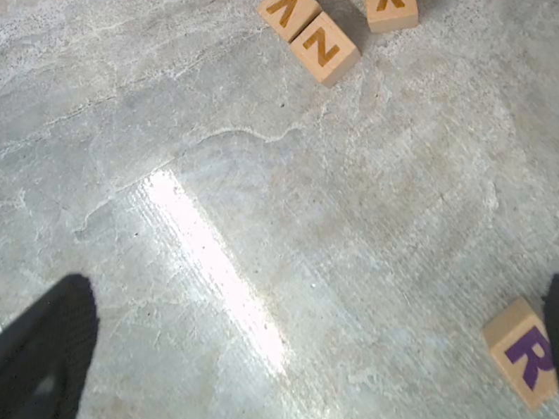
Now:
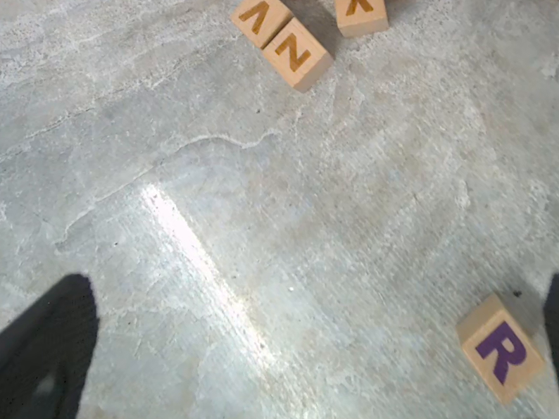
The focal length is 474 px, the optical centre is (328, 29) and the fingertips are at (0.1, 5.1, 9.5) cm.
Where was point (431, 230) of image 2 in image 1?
[458, 231]
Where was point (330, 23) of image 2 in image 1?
[357, 18]
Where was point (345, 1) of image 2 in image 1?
out of view
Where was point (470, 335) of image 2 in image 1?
[500, 339]
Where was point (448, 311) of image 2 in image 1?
[473, 313]
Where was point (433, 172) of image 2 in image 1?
[460, 173]
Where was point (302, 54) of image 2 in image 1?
[331, 49]
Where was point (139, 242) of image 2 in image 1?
[160, 233]
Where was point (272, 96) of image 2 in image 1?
[297, 90]
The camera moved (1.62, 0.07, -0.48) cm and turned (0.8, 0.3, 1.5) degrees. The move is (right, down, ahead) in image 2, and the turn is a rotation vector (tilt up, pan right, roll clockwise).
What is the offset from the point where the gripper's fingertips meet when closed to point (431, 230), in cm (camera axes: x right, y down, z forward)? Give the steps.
Match in image 1: (458, 231)
Lens distortion: small
With the camera's turn undone = (458, 231) rotated by (-0.8, -0.3, -1.5) degrees = (461, 235)
Disparity in x = 461 − 431 = 30 px
Pixels from centre = 461 − 328 = 133 px
Depth = (focal length × move right − pixels from centre × move ahead) / disparity = (474 × 1.62 − 133 × (-0.48)) / 30 = (767.88 − (-63.84)) / 30 = 831.72 / 30 = 27.7 cm
Right of the camera ≈ 6.1 cm
Down from the camera ≈ 11.0 cm
From the fingertips = (right, down, depth) − fingertips = (6.1, 11.0, 27.7) − (0.1, 5.1, 9.5) = (6.0, 5.9, 18.2) cm
Would closing now pinch that exact spot? no
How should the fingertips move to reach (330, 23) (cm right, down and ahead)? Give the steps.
Match in image 1: (357, 18)
Lens distortion: small
With the camera's turn undone = (357, 18) rotated by (-0.8, -0.3, -1.5) degrees = (354, 24)
Disparity in x = 354 − 330 = 24 px
Pixels from centre = 354 − 328 = 26 px
Depth = (focal length × move right − pixels from centre × move ahead) / disparity = (474 × 1.62 − 26 × (-0.48)) / 24 = (767.88 − (-12.48)) / 24 = 780.36 / 24 = 32.5 cm
Right of the camera = (x − centre x) × depth / focal length = (330 − 328) × 32.5 / 474 = 0.1 cm
Down from the camera = (y − centre y) × depth / focal length = (23 − 29) × 32.5 / 474 = -0.4 cm
From the fingertips = (right, down, depth) − fingertips = (0.1, -0.4, 32.5) − (0.1, 5.1, 9.5) = (0.0, -5.5, 23.0) cm
Would closing now pinch that exact spot? no
